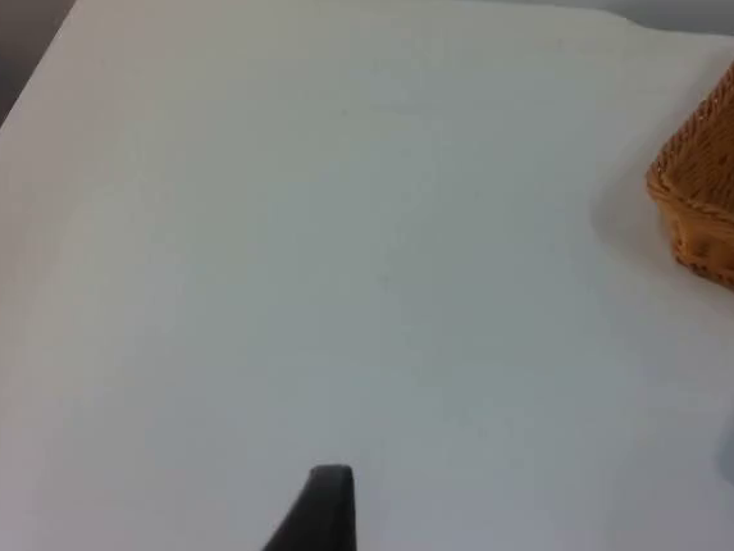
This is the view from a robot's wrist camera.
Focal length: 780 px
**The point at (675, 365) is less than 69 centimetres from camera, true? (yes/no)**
Yes.

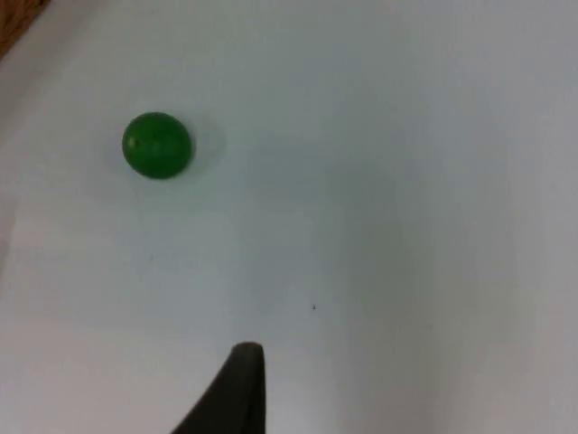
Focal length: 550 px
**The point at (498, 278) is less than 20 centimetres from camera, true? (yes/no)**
No.

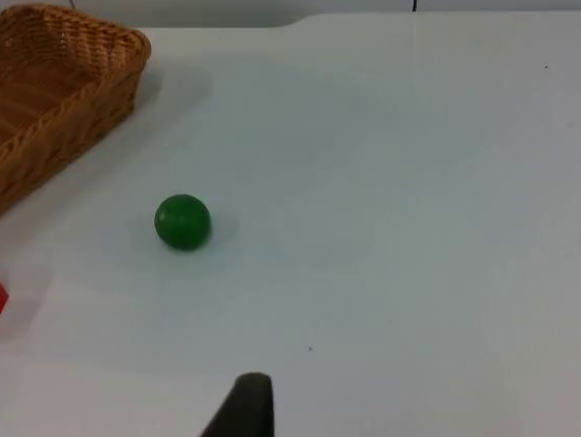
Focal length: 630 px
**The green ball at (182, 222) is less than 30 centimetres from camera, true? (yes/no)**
No.

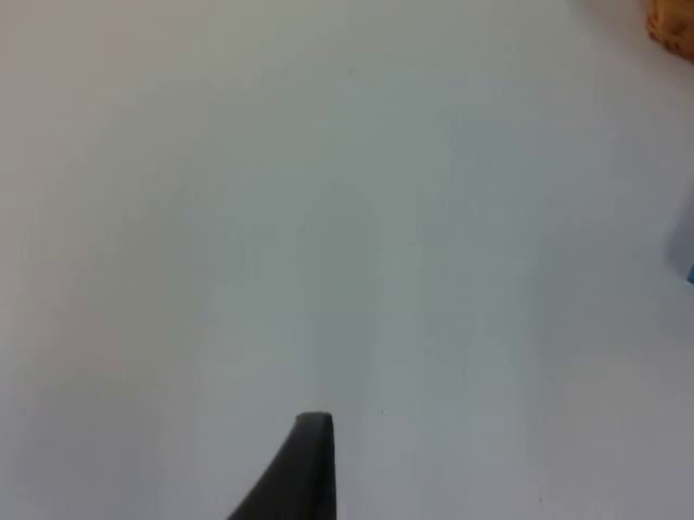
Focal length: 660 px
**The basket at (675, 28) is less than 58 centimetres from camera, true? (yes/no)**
Yes.

